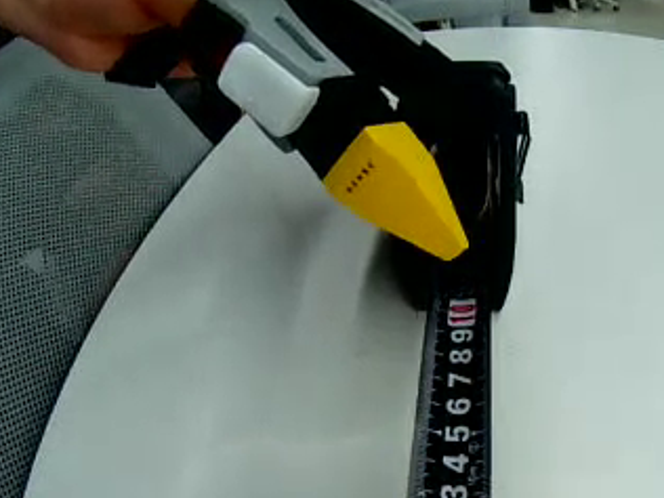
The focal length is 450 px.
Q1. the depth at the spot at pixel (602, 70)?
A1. The spot at pixel (602, 70) sits about 34.4 cm away.

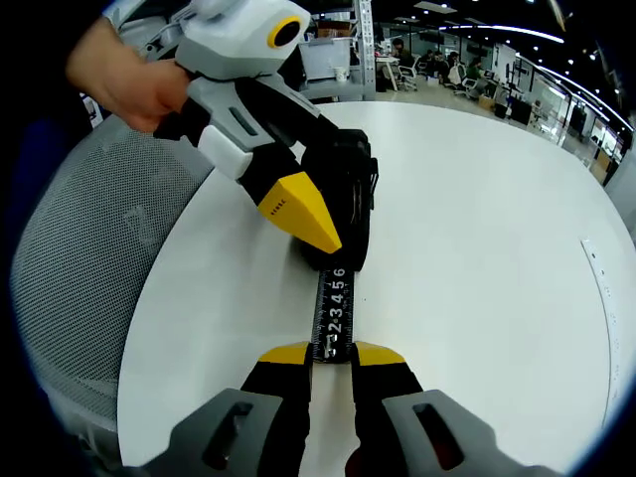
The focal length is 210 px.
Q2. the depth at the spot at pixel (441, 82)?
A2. The spot at pixel (441, 82) sits about 361.0 cm away.

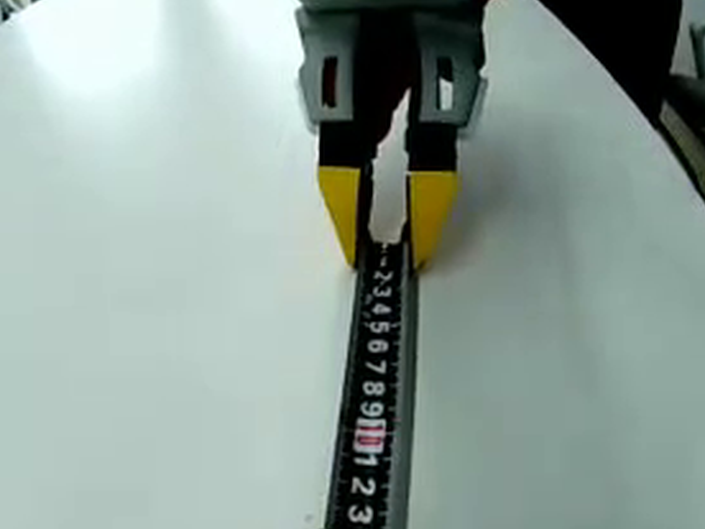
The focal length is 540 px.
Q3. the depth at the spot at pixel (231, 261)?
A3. The spot at pixel (231, 261) sits about 27.2 cm away.

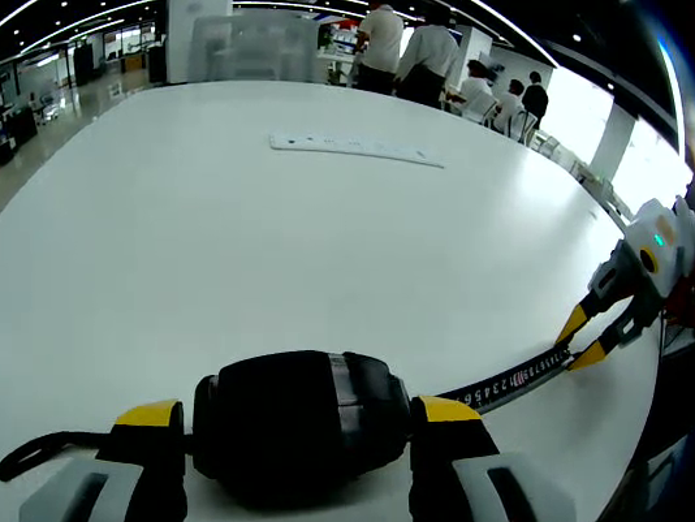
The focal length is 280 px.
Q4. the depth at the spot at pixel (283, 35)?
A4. The spot at pixel (283, 35) sits about 72.8 cm away.

